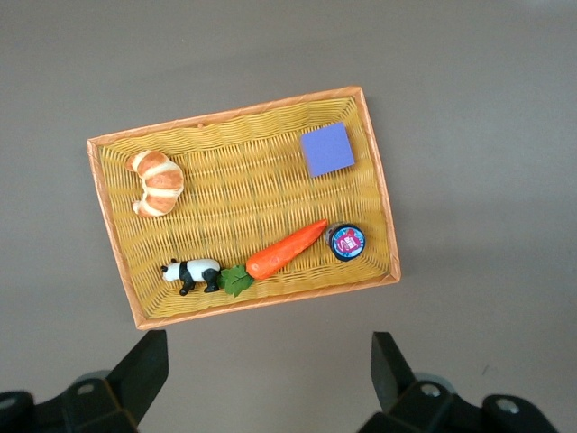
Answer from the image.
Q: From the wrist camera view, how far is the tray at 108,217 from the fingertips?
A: 42 centimetres
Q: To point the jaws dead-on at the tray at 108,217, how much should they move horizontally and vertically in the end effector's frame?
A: left: 25 centimetres, up: 4 centimetres
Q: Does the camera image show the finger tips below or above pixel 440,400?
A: above
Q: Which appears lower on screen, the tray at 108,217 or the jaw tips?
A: the jaw tips
